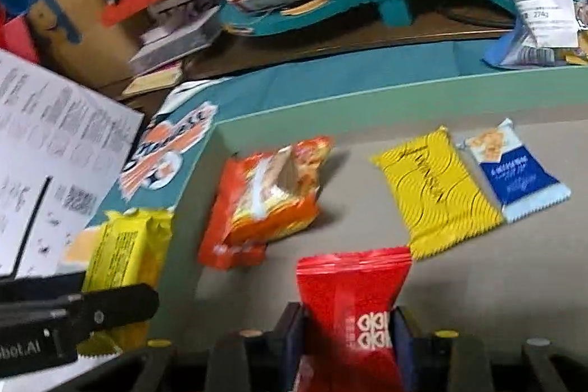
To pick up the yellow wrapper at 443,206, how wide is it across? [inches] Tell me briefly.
Measured across, the yellow wrapper at 443,206 comes to 2.2in.
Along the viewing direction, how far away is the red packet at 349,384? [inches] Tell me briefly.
The red packet at 349,384 sits 5.1in from the camera.
